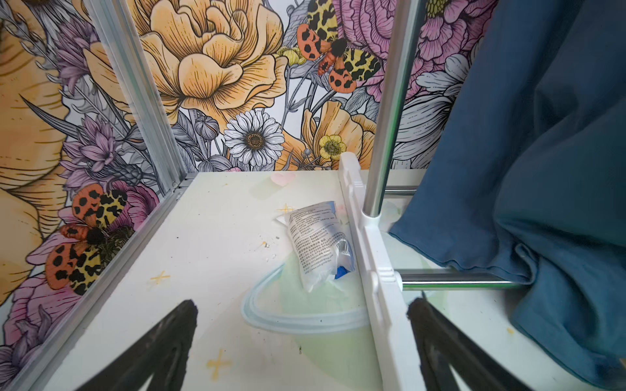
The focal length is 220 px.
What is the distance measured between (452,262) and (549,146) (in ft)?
0.501

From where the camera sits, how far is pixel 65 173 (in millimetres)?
292

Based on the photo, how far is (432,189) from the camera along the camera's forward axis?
0.354 metres

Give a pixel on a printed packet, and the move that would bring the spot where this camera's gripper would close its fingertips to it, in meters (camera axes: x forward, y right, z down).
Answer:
(318, 243), offset (0.181, 0.015, 0.014)

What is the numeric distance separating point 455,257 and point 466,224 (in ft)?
0.216

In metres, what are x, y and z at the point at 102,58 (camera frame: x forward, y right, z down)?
(0.343, -0.319, -0.192)

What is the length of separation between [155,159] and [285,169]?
0.264 m

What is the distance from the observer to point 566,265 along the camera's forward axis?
21.1cm

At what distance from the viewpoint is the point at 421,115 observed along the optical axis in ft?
1.427

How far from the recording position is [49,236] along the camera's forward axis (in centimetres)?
27.1

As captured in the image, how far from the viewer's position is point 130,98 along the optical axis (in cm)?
38.4

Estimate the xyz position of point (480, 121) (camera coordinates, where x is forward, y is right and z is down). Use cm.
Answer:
(30.9, 24.5, -9.0)

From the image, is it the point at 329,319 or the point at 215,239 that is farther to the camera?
the point at 215,239

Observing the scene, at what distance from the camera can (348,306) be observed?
0.247m

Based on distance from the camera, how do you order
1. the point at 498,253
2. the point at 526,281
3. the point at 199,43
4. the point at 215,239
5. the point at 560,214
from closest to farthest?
the point at 560,214, the point at 526,281, the point at 498,253, the point at 215,239, the point at 199,43

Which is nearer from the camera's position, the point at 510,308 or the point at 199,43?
the point at 510,308

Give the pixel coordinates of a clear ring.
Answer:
(297, 322)

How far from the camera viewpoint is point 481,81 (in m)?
0.302

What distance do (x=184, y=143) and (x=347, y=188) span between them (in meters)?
0.358
